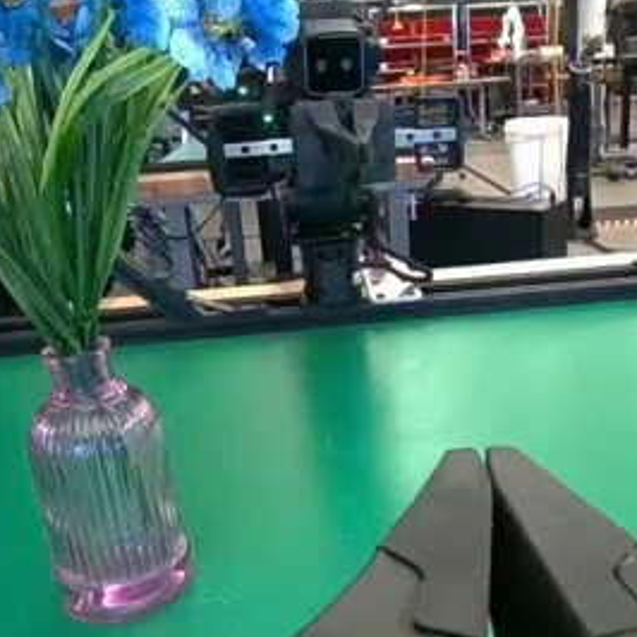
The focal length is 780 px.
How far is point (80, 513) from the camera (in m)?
0.347
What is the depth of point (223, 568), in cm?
40.2
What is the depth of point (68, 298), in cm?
32.6
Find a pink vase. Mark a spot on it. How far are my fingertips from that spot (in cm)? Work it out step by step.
Where the fingertips would meet: pixel (466, 496), depth ~ 10.9 cm
Pink vase: pixel (111, 508), depth ~ 34.9 cm
Forward = object depth - fingertip depth = 34.9 - 10.9 = 24.0 cm
Right of the fingertips ~ -13.6 cm
Down from the fingertips ~ 4.7 cm
Straight-line distance = sqrt(forward**2 + right**2 + down**2) = sqrt(24.0**2 + (-13.6)**2 + 4.7**2) = 28.0 cm
